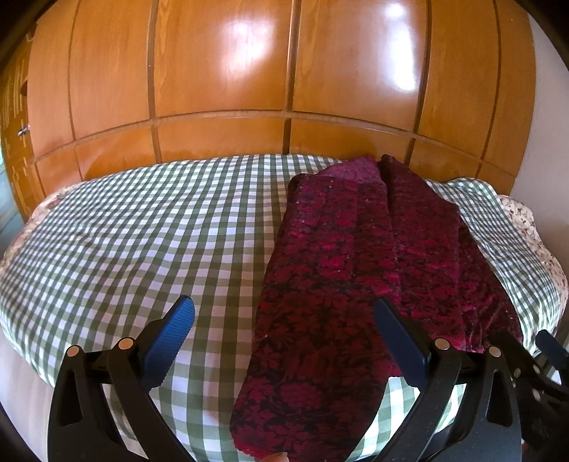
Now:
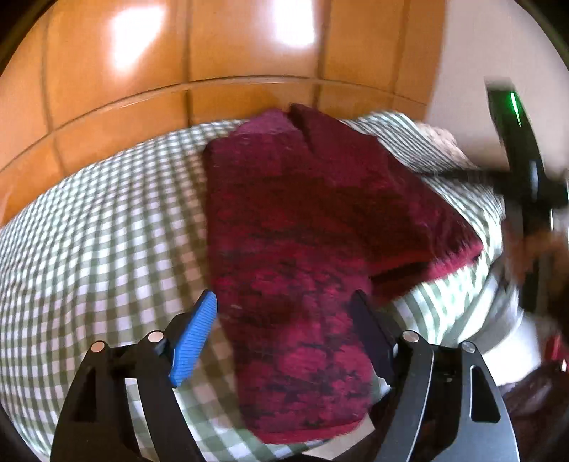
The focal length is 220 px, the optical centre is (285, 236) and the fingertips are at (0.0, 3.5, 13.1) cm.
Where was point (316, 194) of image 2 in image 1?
[378, 253]
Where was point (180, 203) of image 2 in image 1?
[256, 225]
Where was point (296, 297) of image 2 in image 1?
[322, 340]
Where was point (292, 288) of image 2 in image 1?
[321, 330]
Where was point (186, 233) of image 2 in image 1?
[252, 253]
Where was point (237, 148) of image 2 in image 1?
[320, 189]
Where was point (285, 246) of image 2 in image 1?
[330, 293]
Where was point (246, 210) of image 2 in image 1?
[308, 250]
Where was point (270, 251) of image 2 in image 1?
[314, 293]
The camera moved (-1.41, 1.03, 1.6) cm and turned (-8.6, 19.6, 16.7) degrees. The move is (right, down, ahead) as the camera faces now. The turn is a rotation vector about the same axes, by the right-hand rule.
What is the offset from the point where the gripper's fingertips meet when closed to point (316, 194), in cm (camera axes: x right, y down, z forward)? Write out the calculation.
Same point in image 1: (378, 253)
Lens distortion: too large to triangulate
Estimated depth ≈ 22.4 cm
Right of the camera = (x − centre x) × depth / focal length = (316 − 285) × 22.4 / 220 = 3.2 cm
Down from the camera = (y − centre y) × depth / focal length = (194 − 236) × 22.4 / 220 = -4.3 cm
From the fingertips = (right, down, depth) − fingertips = (3.2, -4.3, 22.4) − (0.0, 3.5, 13.1) = (3.2, -7.8, 9.3) cm
Between the fingers? no
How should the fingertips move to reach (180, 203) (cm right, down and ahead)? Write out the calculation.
Same point in image 1: (256, 225)
Lens distortion: too large to triangulate
Estimated depth ≈ 27.1 cm
Right of the camera ≈ -14.1 cm
Down from the camera ≈ -4.5 cm
From the fingertips = (right, down, depth) − fingertips = (-14.1, -4.5, 27.1) − (0.0, 3.5, 13.1) = (-14.1, -8.0, 14.0) cm
Between the fingers? no
